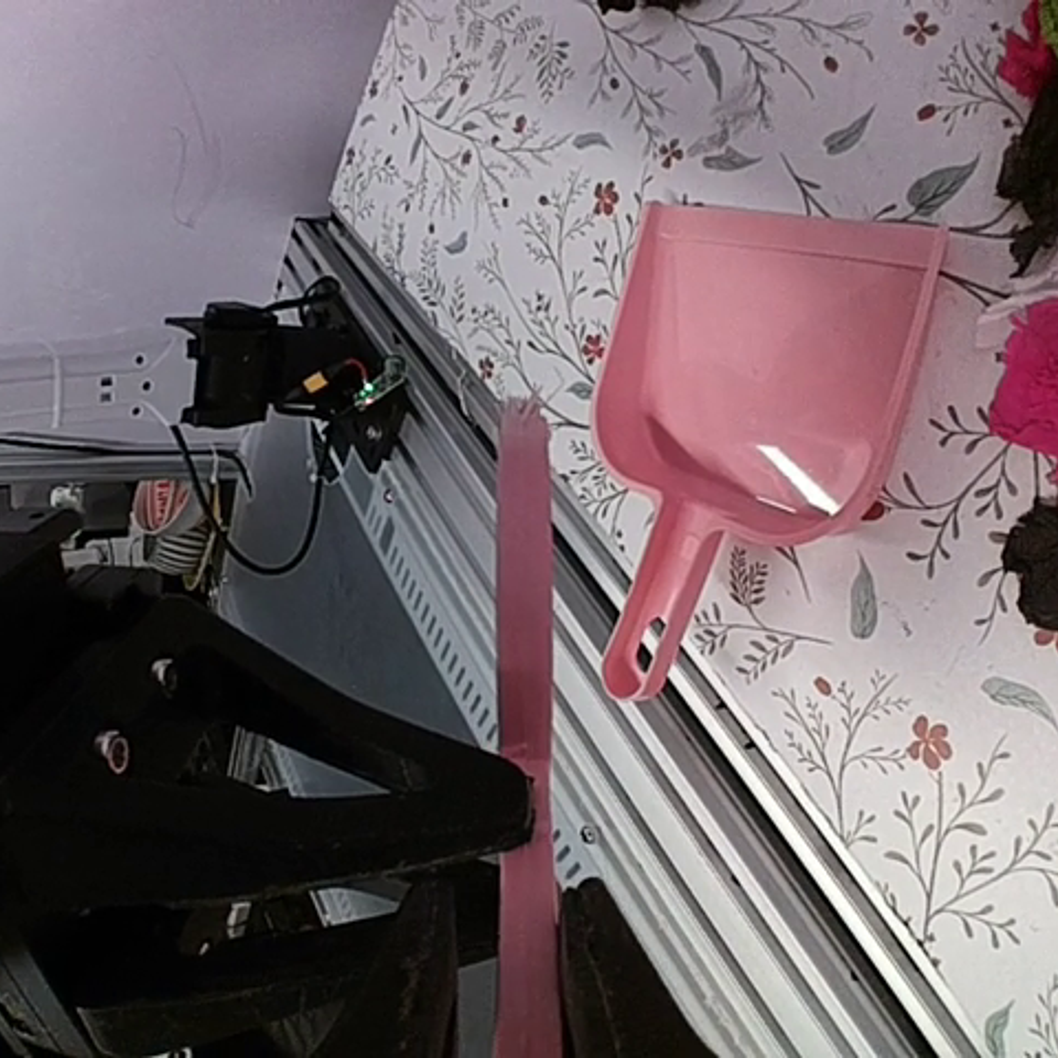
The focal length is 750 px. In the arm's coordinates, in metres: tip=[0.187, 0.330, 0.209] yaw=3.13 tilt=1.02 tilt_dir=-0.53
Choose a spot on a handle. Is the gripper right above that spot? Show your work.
Handle: pixel (679, 552)
Where the gripper would land: (996, 668)
Error right in the image ≈ -0.118 m
Error up in the image ≈ 0.039 m
Image right, in the arm's axes = (cos(yaw), sin(yaw)) = (cos(3.13), sin(3.13)) = (-1.000, 0.012)
Image up, in the arm's axes = (-sin(yaw), cos(yaw)) = (-0.012, -1.000)
Move = error right × image right + error up × image up = -0.118 × (-1.000, 0.012) + 0.039 × (-0.012, -1.000) = (0.118, -0.040) m
Target = tip + move = (0.187, 0.330) + (0.118, -0.040) = (0.305, 0.290) m
Distance to move = √(0.118² + (-0.040)²) = 0.125 m
Lined up (within 0.02 m)? 0.125 ≥ 0.02, so no
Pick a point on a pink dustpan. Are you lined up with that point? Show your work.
Pink dustpan: pixel (752, 391)
Where the gripper would land: (996, 668)
Error right in the image ≈ -0.100 m
Error up in the image ≈ 0.102 m
Image right, in the arm's axes = (cos(yaw), sin(yaw)) = (cos(3.13), sin(3.13)) = (-1.000, 0.012)
Image up, in the arm's axes = (-sin(yaw), cos(yaw)) = (-0.012, -1.000)
Move = error right × image right + error up × image up = -0.100 × (-1.000, 0.012) + 0.102 × (-0.012, -1.000) = (0.099, -0.103) m
Target = tip + move = (0.187, 0.330) + (0.099, -0.103) = (0.286, 0.227) m
Distance to move = √(0.099² + (-0.103)²) = 0.143 m
Lined up (within 0.02 m)? 0.143 ≥ 0.02, so no
